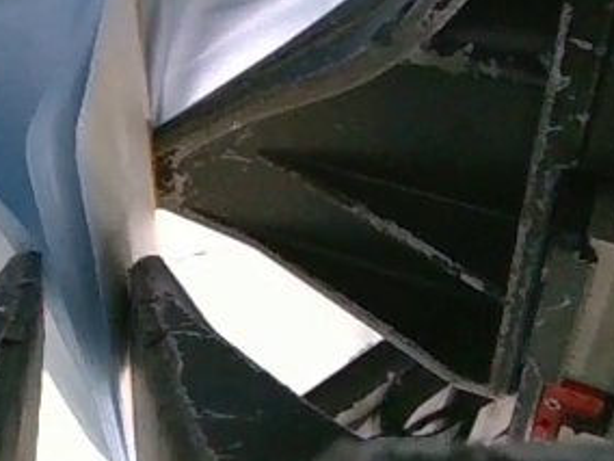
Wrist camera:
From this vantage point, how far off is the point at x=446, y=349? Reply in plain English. Maybe 164 millimeters.
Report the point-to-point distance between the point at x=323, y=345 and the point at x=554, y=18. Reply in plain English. Close to 195 millimeters.
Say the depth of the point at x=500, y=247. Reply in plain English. Estimated at 152 millimeters.
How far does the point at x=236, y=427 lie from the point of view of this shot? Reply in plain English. I'd say 81 millimeters.
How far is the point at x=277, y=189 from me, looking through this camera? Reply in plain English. Close to 170 millimeters.
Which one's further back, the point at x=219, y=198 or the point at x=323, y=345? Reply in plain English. The point at x=323, y=345 is deeper.
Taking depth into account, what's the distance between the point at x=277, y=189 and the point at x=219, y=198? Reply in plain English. About 15 millimeters, straight-line.
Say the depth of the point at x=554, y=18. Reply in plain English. Roughly 119 millimeters.
